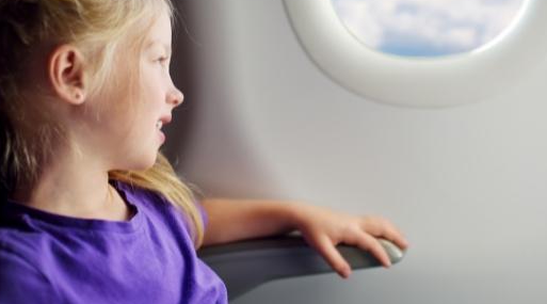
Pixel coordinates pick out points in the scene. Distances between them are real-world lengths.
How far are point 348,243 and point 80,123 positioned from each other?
1.52 ft

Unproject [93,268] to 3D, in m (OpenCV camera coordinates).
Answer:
(-0.21, 0.14, 1.03)

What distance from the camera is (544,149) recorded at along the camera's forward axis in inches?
57.0

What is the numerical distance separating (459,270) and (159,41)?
0.71 m

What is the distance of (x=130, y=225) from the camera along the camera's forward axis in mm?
1107

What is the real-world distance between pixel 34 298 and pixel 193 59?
60 centimetres

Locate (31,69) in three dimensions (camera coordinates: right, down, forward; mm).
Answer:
(-278, -94, 1003)

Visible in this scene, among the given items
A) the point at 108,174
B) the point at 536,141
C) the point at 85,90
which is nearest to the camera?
the point at 85,90

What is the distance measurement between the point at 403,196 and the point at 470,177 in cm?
12

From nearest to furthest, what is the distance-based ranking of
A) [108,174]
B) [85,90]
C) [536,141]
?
[85,90] → [108,174] → [536,141]

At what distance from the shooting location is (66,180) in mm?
1071

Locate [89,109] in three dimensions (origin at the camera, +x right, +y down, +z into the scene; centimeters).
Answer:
(-22, -5, 105)

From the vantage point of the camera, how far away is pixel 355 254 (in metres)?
1.29

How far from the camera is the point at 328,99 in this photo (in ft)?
4.75

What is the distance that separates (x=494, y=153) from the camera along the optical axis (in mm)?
1454

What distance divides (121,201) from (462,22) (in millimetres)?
643

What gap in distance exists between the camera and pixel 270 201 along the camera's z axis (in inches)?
54.8

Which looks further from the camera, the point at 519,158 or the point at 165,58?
the point at 519,158

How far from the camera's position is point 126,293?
1058 mm

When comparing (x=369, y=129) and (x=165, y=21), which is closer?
(x=165, y=21)

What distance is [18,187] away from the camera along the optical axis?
1060 millimetres

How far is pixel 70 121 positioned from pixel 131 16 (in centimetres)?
15
